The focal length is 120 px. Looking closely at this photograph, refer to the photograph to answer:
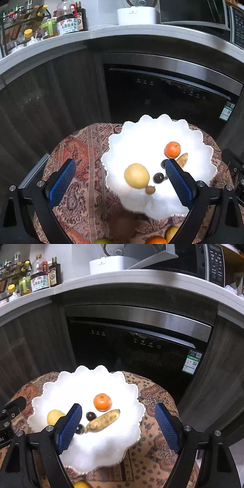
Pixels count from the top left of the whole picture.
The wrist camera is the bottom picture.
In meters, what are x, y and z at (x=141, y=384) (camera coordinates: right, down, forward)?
(0.065, 0.061, 0.374)

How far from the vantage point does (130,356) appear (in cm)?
44.1

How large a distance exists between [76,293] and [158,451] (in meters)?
0.59

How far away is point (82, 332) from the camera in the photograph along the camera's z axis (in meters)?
0.49

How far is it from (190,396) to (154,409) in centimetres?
21.0

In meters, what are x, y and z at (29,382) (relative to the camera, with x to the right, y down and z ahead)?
(-0.386, 0.064, 0.369)

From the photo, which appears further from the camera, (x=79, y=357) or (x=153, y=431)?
(x=79, y=357)

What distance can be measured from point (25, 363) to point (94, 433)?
448 millimetres

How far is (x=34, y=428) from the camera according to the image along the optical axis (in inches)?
7.29

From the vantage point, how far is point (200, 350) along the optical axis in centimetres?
29.0

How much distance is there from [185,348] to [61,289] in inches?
20.82

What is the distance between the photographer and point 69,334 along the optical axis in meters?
0.54

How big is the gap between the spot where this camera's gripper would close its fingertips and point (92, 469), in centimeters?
14.0

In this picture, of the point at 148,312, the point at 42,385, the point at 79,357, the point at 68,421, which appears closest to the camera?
the point at 68,421

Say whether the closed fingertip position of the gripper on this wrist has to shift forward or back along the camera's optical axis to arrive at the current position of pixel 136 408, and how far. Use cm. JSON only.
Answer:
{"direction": "forward", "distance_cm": 12.3}

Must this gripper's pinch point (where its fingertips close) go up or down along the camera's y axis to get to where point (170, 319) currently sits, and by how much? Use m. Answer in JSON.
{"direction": "up", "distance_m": 0.177}

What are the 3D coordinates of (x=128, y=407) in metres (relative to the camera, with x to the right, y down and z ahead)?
(0.017, 0.100, 0.272)

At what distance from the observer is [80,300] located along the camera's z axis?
0.40 metres

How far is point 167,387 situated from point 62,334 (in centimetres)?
57.9

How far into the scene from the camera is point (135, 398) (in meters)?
0.27

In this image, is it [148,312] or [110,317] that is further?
[110,317]

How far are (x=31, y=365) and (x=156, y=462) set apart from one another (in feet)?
2.01

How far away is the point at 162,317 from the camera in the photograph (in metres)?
0.30

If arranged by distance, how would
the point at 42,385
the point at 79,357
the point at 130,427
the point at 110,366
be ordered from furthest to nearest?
the point at 79,357
the point at 110,366
the point at 42,385
the point at 130,427

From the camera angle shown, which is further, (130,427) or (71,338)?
(71,338)

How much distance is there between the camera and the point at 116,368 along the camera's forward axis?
1.721 feet

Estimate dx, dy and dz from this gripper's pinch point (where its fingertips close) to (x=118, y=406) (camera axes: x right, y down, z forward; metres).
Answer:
(-0.005, 0.062, 0.163)
